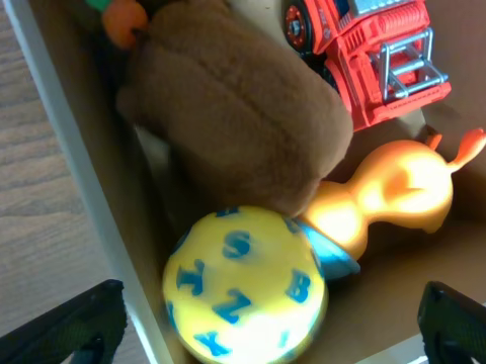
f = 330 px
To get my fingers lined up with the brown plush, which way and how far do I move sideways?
Left 1.7 cm
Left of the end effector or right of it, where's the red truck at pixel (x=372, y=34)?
Right
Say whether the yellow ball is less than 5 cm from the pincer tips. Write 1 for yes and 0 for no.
1
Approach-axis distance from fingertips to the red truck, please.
9.3 cm
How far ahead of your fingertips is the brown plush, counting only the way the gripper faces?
5.8 cm
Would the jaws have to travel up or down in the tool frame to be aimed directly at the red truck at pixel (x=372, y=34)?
Up
